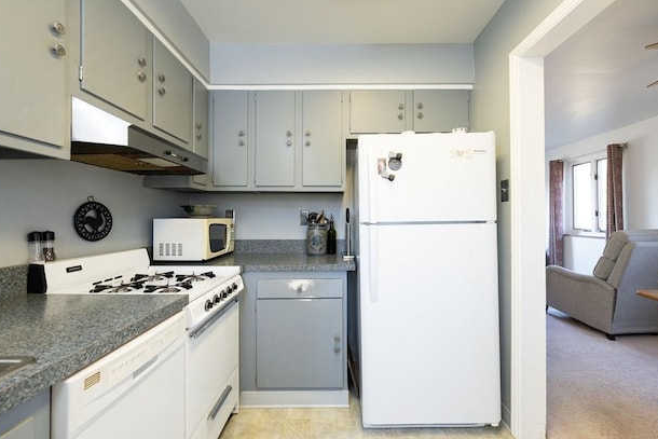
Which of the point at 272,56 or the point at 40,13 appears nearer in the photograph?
the point at 40,13

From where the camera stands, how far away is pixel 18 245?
1216 mm

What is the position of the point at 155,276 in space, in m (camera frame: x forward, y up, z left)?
(1.65, -0.31, 0.95)

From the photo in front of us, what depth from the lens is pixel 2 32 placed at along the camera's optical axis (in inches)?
32.9

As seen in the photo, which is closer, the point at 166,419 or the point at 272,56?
the point at 166,419

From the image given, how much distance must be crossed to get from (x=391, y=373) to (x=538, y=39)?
6.19 feet

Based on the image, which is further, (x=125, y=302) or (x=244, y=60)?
(x=244, y=60)

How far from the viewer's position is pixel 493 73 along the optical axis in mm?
1914

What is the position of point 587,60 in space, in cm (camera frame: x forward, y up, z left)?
(250, 131, -214)

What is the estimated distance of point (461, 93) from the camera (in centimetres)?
225

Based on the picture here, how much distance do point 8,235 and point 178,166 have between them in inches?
31.0

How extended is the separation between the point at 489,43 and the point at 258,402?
2772 millimetres

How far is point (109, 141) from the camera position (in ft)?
3.89

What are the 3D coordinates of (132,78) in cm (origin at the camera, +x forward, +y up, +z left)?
(138, 65, 90)

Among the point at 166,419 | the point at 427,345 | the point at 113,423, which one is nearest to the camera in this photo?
the point at 113,423

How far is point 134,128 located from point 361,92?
5.08 feet

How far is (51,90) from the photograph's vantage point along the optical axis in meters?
0.98

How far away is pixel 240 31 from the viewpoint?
210cm

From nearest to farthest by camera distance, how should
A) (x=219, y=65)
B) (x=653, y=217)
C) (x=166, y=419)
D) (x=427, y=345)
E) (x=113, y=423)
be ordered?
(x=113, y=423), (x=166, y=419), (x=427, y=345), (x=219, y=65), (x=653, y=217)

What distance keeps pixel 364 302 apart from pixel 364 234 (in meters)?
0.38

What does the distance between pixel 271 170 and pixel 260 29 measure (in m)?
0.96

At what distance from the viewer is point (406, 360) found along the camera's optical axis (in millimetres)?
1679

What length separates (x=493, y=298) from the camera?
168cm
